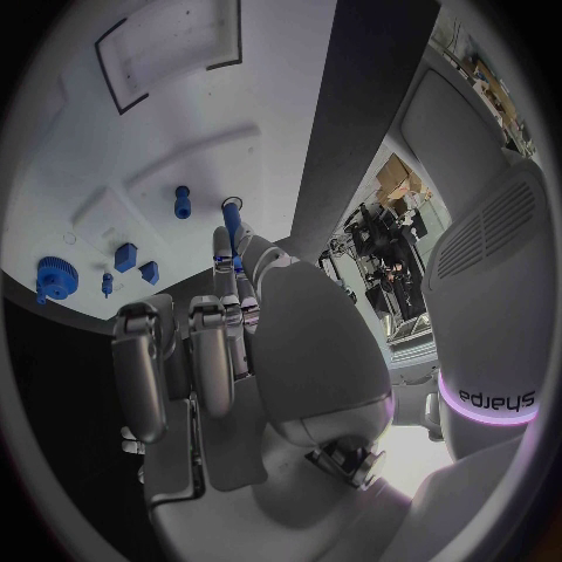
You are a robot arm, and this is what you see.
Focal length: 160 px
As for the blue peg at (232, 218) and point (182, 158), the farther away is the blue peg at (232, 218).
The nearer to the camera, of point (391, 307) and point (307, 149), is point (307, 149).
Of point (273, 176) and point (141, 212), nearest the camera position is point (141, 212).
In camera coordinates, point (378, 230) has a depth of 230.1 cm.
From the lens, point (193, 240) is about 16.8 cm away.
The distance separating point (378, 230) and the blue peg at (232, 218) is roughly 287.2 cm.
